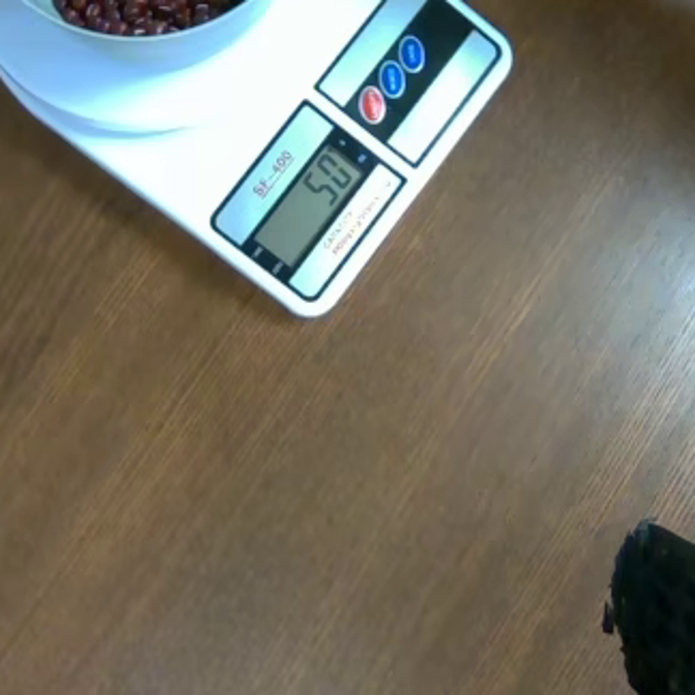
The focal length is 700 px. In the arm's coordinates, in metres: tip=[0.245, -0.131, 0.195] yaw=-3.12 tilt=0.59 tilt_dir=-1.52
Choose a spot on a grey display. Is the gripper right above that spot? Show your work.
Grey display: at (316, 198)
Going straight down, the gripper lands at: (307, 452)
Gap right in the picture ≈ 0.002 m
Gap up in the picture ≈ 0.106 m
Picture right, in the arm's axes = (cos(yaw), sin(yaw)) = (cos(-3.12), sin(-3.12)) = (-1.000, -0.022)
Picture up, in the arm's axes = (-sin(yaw), cos(yaw)) = (0.022, -1.000)
Move = gap right × picture right + gap up × picture up = 0.002 × (-1.000, -0.022) + 0.106 × (0.022, -1.000) = (0.000, -0.106) m
Target = tip + move = (0.245, -0.131) + (0.000, -0.106) = (0.245, -0.237) m
Distance to move = √(0.000² + (-0.106)²) = 0.106 m
Lined up (within 0.02 m)? 0.106 ≥ 0.02, so no
